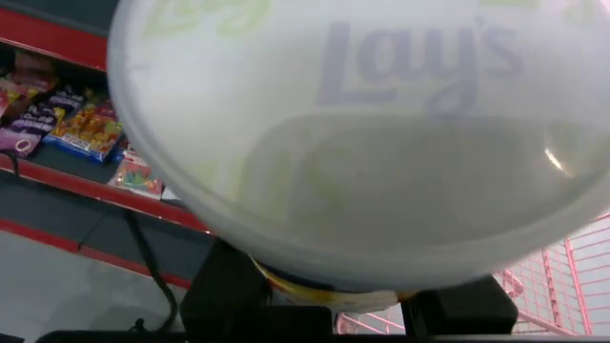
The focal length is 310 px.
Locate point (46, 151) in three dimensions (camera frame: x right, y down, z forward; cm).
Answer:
(-62.0, -5.3, 75.2)

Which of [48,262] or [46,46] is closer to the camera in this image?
[46,46]

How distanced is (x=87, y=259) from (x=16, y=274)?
20.6cm

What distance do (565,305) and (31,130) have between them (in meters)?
1.263

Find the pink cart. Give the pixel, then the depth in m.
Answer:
(564,286), 0.643 m

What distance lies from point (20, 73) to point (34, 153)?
29.3 cm

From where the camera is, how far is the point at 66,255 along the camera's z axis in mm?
1064

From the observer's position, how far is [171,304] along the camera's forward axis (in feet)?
3.314

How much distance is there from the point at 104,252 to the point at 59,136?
0.457 metres

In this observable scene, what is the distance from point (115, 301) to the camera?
101.1 centimetres

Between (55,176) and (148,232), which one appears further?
(148,232)

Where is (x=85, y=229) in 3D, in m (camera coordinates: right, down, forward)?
(-0.738, 0.192, 1.058)

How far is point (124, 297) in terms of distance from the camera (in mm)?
1020

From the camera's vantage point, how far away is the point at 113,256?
1.028m

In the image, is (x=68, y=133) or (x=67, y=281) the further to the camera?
(x=67, y=281)

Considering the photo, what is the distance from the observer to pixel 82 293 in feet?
3.321

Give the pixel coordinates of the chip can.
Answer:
(362, 133)

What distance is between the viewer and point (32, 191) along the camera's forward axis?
43.55 inches

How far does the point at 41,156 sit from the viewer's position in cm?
74.3
